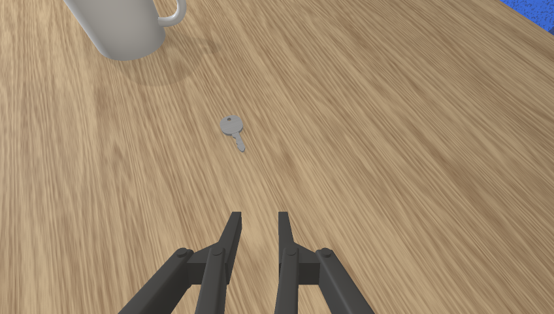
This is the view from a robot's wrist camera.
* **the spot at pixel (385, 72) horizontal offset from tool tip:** right 0.138 meters
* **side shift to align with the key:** left 0.033 meters
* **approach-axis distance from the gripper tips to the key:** 0.114 meters
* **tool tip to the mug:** 0.254 meters
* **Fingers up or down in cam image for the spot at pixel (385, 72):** up
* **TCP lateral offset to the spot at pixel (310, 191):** right 0.039 meters
